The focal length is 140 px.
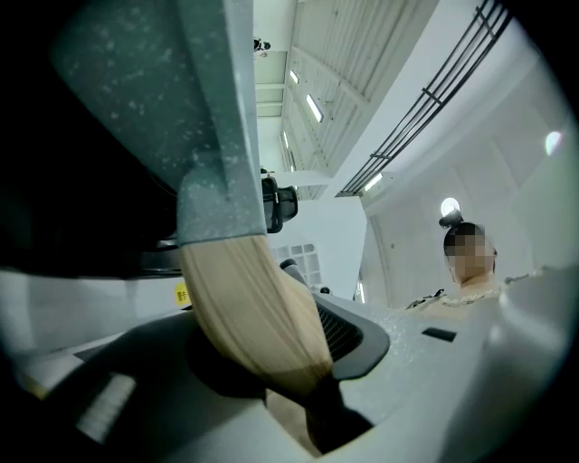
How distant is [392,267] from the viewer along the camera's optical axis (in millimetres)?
4109

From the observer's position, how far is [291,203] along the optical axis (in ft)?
3.426

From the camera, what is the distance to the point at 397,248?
3841mm

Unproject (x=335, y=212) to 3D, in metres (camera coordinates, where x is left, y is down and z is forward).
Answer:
(-1.111, -0.411, 3.246)

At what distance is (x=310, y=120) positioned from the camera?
309.4 centimetres

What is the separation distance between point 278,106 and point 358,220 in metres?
4.908

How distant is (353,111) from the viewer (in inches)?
65.19

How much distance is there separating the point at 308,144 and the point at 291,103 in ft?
6.007

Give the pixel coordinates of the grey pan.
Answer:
(155, 100)

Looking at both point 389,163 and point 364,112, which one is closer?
point 364,112

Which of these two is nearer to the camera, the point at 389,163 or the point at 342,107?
the point at 342,107

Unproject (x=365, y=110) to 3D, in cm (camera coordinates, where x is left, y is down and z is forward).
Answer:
(-106.6, -169.3, 142.5)

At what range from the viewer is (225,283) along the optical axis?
0.053m

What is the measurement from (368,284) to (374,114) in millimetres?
6027

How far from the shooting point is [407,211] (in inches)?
130.51

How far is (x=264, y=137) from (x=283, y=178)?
300.0cm

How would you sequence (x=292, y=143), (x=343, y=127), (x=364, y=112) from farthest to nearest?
(x=292, y=143) → (x=343, y=127) → (x=364, y=112)

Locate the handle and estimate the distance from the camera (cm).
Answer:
(254, 308), 5.2 cm

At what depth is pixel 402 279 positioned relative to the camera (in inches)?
144.94
